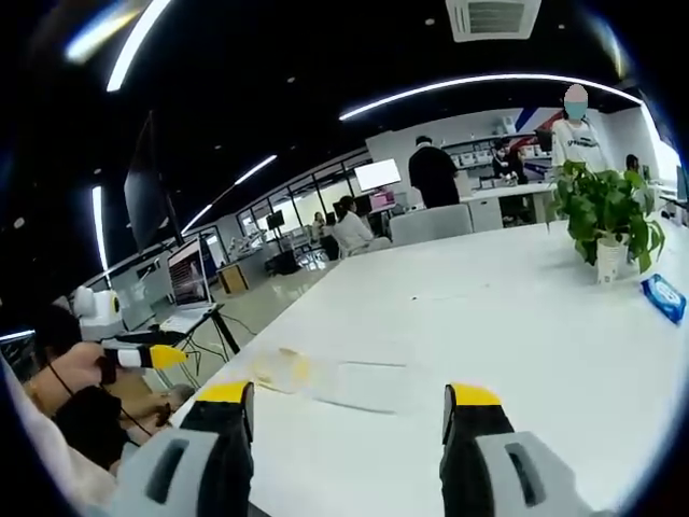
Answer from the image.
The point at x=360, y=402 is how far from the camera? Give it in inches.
13.0in or so.
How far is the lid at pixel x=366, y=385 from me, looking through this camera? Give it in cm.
36.6cm or so.
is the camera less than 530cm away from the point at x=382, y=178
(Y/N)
Y
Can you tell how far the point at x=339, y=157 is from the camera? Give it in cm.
The depth is 448.2cm.
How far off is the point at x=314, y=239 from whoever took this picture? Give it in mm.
Its depth is about 4599mm.
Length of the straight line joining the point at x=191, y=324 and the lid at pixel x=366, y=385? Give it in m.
Around 0.572m, point to point.
